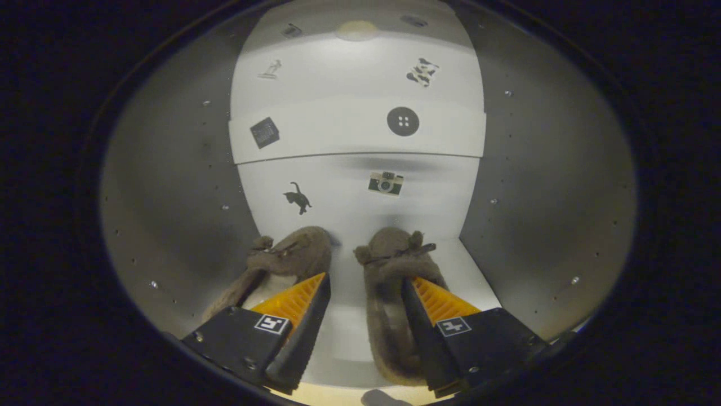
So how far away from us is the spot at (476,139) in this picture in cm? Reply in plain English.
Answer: Its depth is about 19.7cm.
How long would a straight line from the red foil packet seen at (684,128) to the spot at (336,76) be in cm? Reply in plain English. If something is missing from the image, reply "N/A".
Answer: N/A
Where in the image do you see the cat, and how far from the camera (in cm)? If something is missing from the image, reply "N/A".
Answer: (296,198), 24.1cm
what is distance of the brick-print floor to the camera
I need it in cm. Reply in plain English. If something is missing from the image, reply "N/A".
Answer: N/A
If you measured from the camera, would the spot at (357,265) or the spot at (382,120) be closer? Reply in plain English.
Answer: The spot at (382,120) is the nearer one.
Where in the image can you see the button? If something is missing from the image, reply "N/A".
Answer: (404,121)
